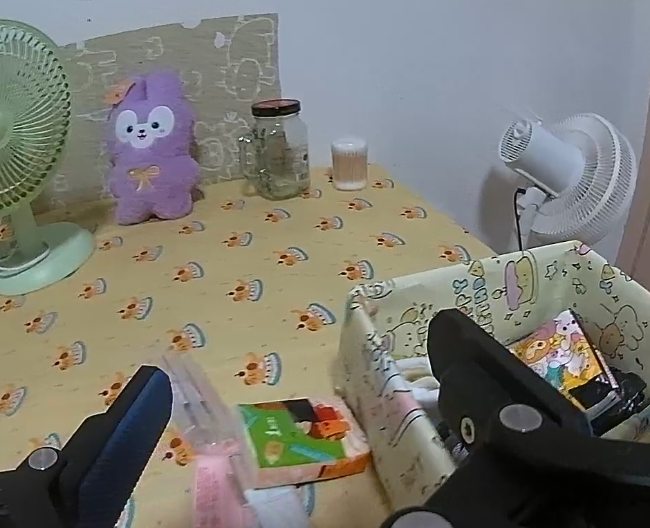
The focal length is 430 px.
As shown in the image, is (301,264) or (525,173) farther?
(525,173)

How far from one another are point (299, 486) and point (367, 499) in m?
0.04

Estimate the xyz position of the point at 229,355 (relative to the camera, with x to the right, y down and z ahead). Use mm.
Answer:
(-81, 79, 354)

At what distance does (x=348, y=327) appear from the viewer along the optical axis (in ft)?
0.83

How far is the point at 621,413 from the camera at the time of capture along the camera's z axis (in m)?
0.22

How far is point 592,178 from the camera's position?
2.215 ft

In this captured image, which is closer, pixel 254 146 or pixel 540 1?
pixel 254 146

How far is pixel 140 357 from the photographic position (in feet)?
1.15

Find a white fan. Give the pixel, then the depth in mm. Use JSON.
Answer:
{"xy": [575, 178], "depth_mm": 708}

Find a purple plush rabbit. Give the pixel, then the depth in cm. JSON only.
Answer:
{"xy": [150, 147], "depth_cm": 55.5}

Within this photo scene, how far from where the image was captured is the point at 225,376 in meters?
0.33

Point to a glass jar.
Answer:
[281, 151]

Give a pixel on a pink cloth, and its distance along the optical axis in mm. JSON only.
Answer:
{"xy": [216, 510], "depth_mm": 218}

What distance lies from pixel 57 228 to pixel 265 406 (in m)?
0.48

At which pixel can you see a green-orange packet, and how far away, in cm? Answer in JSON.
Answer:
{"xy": [302, 434], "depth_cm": 24.4}

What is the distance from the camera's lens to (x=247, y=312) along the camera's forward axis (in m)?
0.41

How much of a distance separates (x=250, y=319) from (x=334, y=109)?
47.2 centimetres

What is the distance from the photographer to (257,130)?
1.950ft

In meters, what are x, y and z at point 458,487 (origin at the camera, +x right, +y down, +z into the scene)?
(0.019, 0.032, 0.052)

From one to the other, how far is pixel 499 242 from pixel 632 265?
560 millimetres

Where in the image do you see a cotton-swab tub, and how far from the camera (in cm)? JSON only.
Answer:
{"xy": [350, 164], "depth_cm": 64.7}

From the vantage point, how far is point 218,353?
356mm

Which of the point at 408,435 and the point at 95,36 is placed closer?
the point at 408,435
